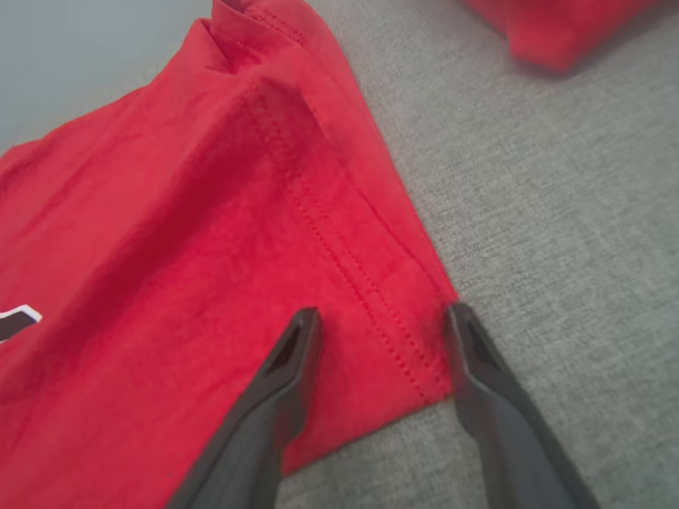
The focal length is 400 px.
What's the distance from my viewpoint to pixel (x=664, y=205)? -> 9.0 centimetres
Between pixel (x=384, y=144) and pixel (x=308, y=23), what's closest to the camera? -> Pixel (x=384, y=144)
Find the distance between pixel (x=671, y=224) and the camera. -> 8.7 centimetres
